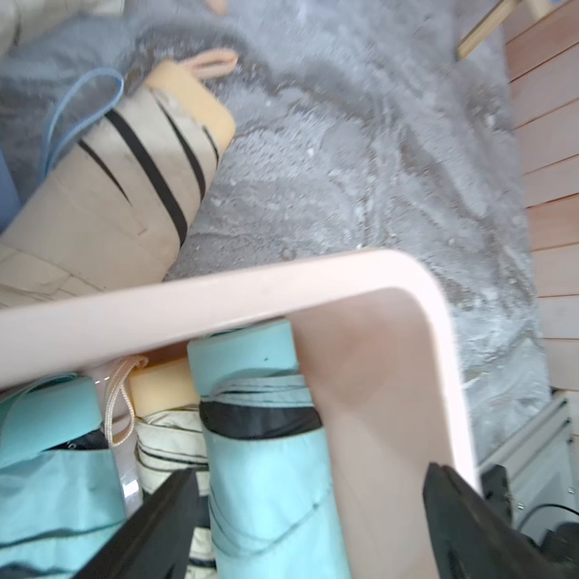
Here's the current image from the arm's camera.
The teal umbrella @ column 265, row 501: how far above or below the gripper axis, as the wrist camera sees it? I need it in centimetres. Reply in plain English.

Looking through the wrist camera, the vertical separation between the gripper's forward line and the teal umbrella @ column 265, row 501 is 4.3 centimetres down.

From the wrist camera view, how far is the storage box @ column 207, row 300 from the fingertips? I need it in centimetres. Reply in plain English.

Right now, the storage box @ column 207, row 300 is 5.9 centimetres from the gripper tips.

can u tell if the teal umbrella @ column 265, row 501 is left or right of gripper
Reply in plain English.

Measured against the claw, the teal umbrella @ column 265, row 501 lies left.

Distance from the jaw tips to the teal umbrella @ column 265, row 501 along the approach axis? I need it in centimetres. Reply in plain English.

In the gripper's forward direction, the gap from the tips to the teal umbrella @ column 265, row 501 measures 2.1 centimetres.

